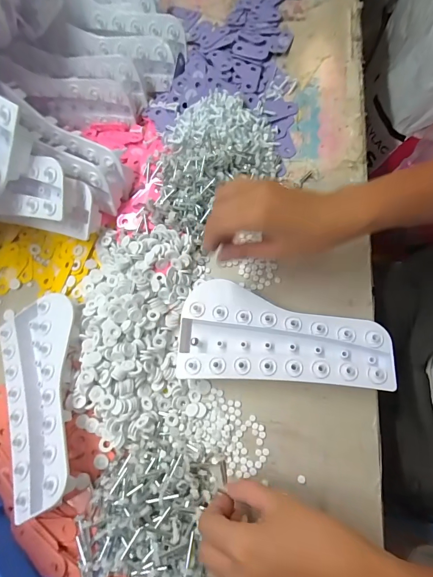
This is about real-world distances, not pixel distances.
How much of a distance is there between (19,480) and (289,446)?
282 millimetres

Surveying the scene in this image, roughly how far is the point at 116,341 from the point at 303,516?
0.818ft

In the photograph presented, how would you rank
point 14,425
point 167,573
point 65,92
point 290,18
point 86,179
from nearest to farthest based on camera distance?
point 167,573
point 14,425
point 86,179
point 65,92
point 290,18

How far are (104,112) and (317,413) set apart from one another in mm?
530

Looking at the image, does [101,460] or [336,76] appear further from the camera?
[336,76]

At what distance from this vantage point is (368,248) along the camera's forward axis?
14.96 inches

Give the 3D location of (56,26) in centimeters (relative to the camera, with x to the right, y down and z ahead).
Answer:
(-23.0, -37.5, 45.9)

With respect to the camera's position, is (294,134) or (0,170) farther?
(294,134)

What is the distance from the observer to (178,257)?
1.342 ft

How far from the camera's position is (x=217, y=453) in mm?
357

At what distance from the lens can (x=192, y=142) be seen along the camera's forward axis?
1.399 feet

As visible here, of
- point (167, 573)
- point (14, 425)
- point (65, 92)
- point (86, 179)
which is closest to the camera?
point (167, 573)

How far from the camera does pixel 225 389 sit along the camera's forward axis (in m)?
0.379

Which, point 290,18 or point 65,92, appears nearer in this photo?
point 65,92

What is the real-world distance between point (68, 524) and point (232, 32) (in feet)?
2.418

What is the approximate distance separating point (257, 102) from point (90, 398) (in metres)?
0.470

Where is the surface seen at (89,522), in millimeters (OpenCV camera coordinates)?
(-132, 242, 332)

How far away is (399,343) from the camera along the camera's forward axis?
422 mm

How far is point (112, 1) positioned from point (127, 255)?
0.440 metres

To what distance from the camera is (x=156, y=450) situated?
0.357 metres

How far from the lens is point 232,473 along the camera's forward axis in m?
0.352

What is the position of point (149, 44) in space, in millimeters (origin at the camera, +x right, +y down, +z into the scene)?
(-99, -360, 473)

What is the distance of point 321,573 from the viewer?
0.237 meters
